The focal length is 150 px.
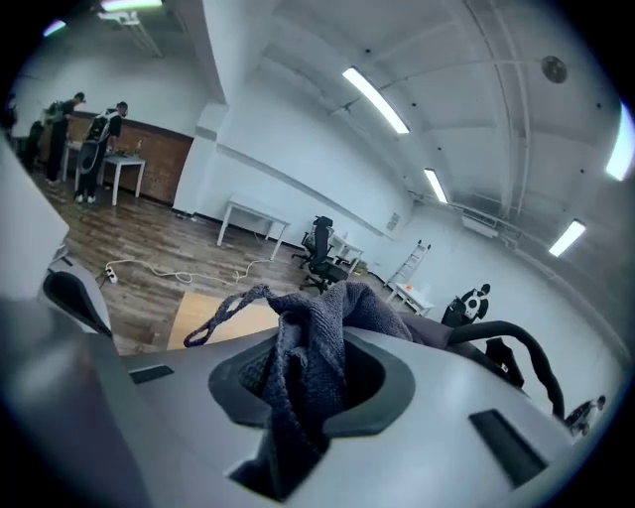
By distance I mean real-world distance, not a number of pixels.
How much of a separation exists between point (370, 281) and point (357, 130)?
4.049 meters

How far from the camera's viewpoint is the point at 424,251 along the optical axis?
3.959 m

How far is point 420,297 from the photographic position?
211.6cm

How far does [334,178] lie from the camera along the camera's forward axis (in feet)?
10.450

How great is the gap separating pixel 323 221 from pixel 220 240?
1.688m

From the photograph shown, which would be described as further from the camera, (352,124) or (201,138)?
(352,124)

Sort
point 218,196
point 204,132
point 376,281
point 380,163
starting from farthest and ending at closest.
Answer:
point 376,281, point 380,163, point 218,196, point 204,132

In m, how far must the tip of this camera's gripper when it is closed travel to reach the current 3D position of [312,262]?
2.168

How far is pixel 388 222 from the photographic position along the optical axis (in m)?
4.420

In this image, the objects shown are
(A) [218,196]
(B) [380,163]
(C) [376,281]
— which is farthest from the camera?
(C) [376,281]

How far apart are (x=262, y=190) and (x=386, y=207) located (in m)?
3.448

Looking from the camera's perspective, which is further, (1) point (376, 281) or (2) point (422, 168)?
(1) point (376, 281)

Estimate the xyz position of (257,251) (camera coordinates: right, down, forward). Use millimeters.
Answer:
(-1054, -2, 2676)

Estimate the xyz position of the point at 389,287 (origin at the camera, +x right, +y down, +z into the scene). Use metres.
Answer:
(2.456, 1.167, 4.538)

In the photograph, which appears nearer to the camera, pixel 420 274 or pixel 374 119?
pixel 374 119

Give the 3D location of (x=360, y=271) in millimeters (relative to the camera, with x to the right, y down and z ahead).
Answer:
(1447, 618, 4547)

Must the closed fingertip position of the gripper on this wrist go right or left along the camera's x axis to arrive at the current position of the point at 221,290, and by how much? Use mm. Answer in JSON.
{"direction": "left", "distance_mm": 1001}

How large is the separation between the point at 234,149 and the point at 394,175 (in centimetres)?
398.7

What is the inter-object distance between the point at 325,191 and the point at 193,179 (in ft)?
8.877

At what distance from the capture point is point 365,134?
274.6 centimetres

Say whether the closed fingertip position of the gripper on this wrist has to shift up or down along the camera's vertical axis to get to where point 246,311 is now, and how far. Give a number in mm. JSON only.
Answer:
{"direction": "down", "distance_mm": 161}

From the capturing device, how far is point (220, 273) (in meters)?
1.672

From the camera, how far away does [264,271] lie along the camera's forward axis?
222.2 cm

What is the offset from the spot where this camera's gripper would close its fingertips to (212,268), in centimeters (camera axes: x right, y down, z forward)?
(-126.1, 15.7, 155.4)

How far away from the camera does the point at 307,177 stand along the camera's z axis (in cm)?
298.4

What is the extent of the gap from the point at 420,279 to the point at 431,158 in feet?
10.496

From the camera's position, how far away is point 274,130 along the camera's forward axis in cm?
229.8
